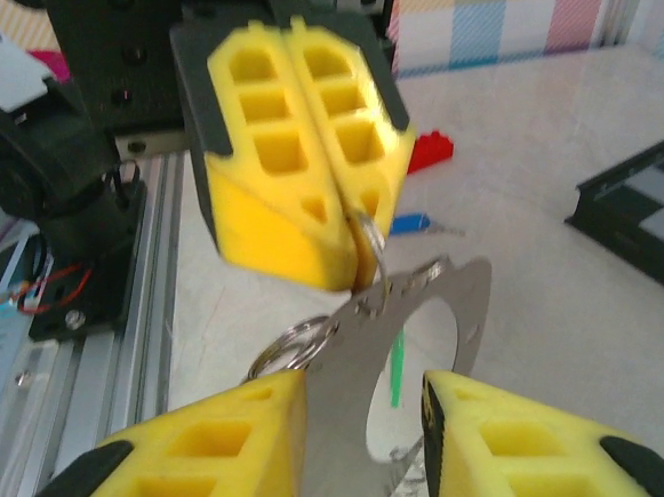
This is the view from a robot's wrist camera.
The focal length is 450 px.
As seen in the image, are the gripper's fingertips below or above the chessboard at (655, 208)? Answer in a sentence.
The gripper's fingertips appear below the chessboard at (655, 208) in the image.
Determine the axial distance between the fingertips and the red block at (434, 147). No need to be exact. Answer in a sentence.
The fingertips would draw even with the red block at (434, 147) after a forward move of 41 cm.
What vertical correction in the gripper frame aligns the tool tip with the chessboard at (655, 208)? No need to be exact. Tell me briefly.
You'd move 8 cm down.
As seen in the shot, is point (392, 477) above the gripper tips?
No.
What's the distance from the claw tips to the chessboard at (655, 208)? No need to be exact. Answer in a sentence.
Measured from the fingertips, the chessboard at (655, 208) is 37 cm away.
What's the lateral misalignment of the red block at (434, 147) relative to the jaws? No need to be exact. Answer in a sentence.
Lining my fingers up with the red block at (434, 147) takes a sideways move of 8 cm to the right.
